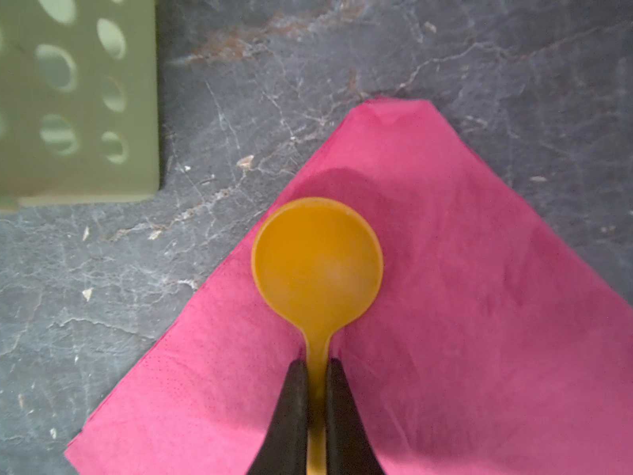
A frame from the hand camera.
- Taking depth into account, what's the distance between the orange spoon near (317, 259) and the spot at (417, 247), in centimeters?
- roughly 3.4 cm
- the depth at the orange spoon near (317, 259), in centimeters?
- roughly 8.3 cm
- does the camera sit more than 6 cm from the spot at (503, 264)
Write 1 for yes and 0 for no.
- 1
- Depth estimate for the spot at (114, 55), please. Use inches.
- roughly 3.0 in
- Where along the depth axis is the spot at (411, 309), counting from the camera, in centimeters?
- roughly 8.9 cm
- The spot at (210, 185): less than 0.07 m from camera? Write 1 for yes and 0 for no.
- 0
